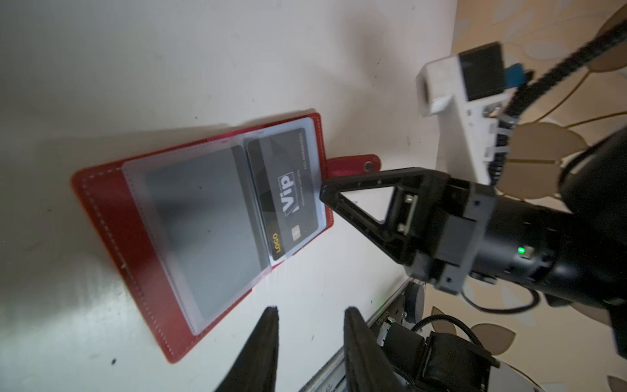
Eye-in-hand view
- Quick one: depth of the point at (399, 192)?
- around 17.0 cm
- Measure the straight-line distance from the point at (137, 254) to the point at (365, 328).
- around 11.3 cm
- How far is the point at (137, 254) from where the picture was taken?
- around 11.0 cm
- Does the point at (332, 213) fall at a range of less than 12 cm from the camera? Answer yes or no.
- no
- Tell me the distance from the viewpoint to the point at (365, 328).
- around 8.0 cm
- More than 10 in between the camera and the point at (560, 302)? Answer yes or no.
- no
